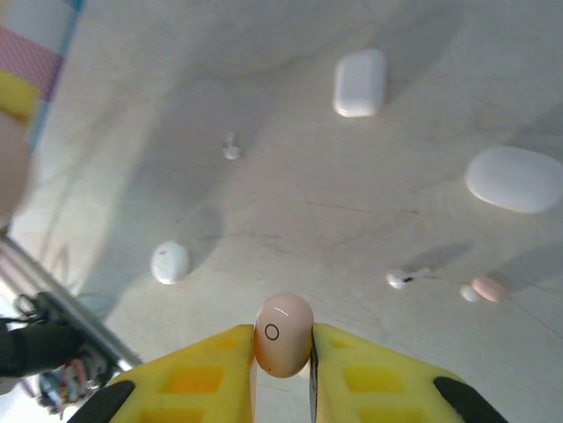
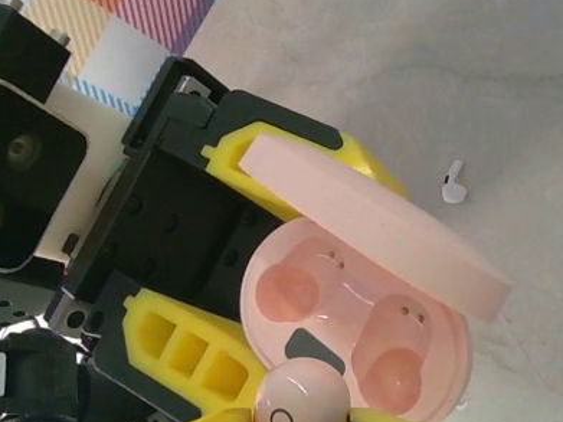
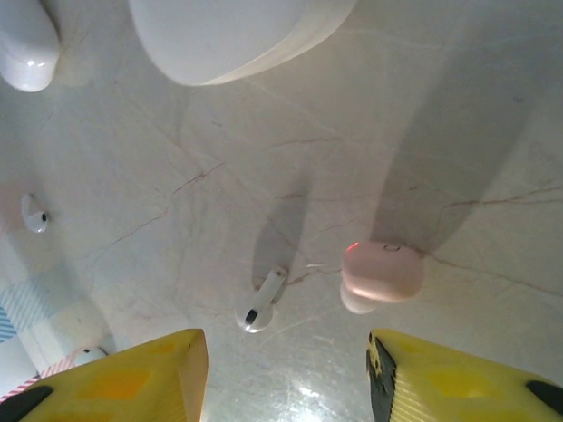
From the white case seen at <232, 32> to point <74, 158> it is 16.8 cm.
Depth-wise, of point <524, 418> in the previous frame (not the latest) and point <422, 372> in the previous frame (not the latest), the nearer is point <422, 372> in the previous frame (not the latest).
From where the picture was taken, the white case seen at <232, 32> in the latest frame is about 7.4 cm away.
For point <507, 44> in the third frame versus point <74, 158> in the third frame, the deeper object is point <74, 158> in the third frame.
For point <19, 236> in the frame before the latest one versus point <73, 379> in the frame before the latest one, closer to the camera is point <19, 236> in the frame before the latest one.
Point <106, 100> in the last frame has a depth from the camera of 16.0 cm.
